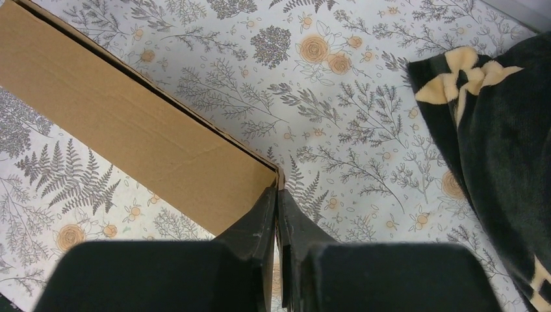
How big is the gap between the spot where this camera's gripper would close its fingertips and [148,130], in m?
0.110

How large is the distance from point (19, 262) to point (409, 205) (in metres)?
0.535

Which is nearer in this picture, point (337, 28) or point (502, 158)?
point (502, 158)

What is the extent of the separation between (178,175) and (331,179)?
22.6cm

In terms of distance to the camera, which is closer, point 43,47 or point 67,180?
point 43,47

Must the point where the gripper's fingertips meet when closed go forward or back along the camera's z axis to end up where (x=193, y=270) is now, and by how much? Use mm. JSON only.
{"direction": "back", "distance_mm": 118}

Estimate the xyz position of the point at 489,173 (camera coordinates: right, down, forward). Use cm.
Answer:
(24.2, 1.6, 31.9)

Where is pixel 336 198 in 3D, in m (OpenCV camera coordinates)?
(0.077, 0.052, 0.371)

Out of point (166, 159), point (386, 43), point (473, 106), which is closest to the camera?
point (166, 159)

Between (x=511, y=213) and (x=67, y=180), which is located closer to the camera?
(x=511, y=213)

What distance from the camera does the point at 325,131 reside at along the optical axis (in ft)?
1.246

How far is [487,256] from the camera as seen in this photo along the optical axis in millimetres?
354

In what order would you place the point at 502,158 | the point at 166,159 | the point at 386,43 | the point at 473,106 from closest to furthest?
the point at 166,159, the point at 502,158, the point at 473,106, the point at 386,43

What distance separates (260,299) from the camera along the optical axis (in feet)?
0.203

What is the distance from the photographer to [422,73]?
1.215 feet

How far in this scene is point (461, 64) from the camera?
0.343 m

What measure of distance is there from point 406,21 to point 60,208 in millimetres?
548

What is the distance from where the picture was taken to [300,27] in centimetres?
39.5

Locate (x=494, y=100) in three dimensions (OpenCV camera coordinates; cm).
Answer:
(24.2, -6.6, 31.1)

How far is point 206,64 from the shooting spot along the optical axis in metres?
0.397

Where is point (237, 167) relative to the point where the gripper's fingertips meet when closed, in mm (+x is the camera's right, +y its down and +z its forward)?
(-27, -13, 42)

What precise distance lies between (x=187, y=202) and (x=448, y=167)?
13.17 inches

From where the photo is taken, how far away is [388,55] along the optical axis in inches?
15.14

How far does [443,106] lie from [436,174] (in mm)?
90

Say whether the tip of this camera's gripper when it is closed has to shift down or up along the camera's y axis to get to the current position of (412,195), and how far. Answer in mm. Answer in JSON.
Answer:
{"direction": "down", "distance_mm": 29}

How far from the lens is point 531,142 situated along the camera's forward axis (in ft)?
0.896

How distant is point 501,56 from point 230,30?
0.352 m
